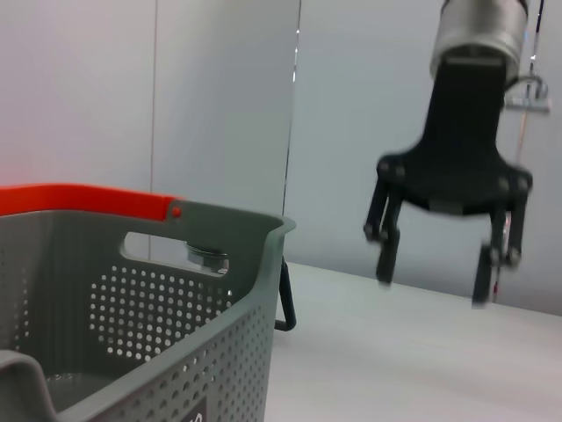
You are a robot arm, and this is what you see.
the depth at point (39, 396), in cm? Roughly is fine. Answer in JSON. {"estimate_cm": 18}
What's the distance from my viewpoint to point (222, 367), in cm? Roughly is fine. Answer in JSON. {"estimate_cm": 32}
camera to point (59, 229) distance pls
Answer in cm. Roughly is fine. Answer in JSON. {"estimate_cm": 50}
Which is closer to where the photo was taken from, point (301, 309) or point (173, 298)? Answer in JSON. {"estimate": "point (173, 298)"}
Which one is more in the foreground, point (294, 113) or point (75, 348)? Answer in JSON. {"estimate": "point (75, 348)"}
